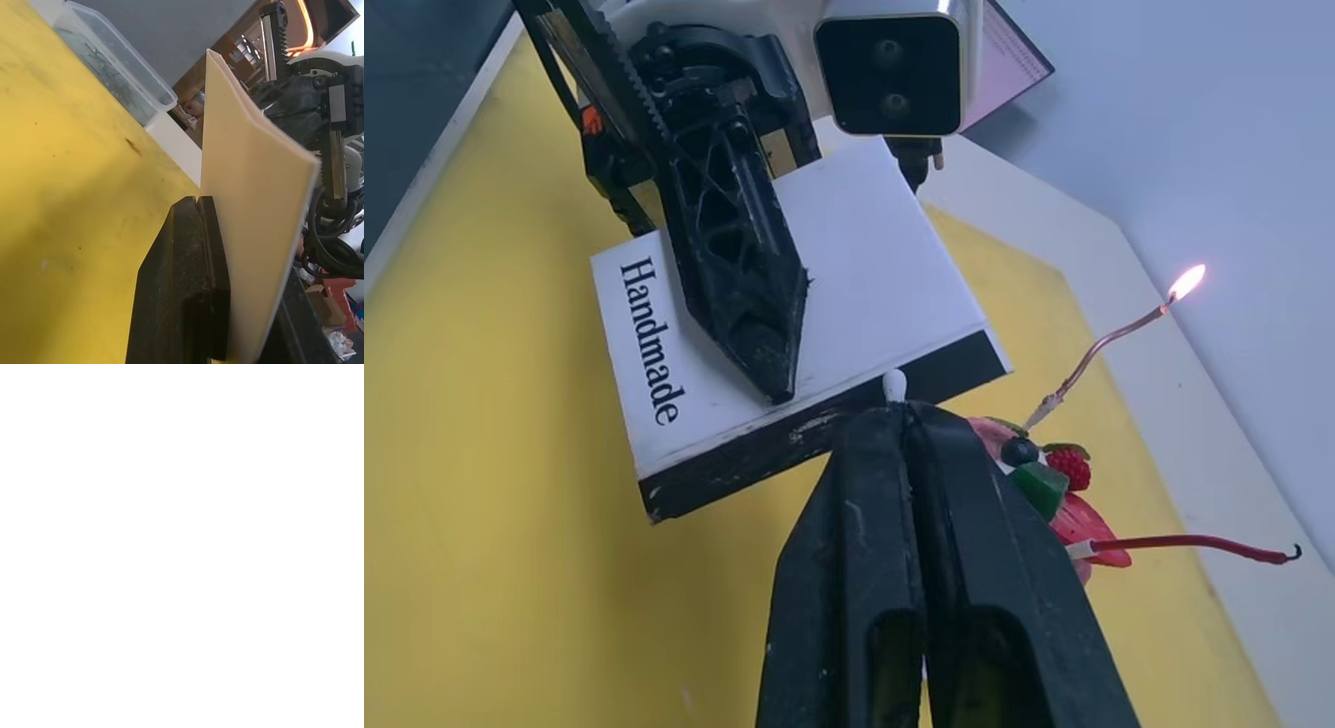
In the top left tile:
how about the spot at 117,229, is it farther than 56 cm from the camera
no

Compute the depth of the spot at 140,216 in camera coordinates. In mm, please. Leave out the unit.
284

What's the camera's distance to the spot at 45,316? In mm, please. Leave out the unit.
154

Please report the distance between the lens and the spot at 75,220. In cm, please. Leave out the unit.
21.6

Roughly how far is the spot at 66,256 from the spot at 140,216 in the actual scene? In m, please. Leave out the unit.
0.102

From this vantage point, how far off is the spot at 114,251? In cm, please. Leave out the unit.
22.6

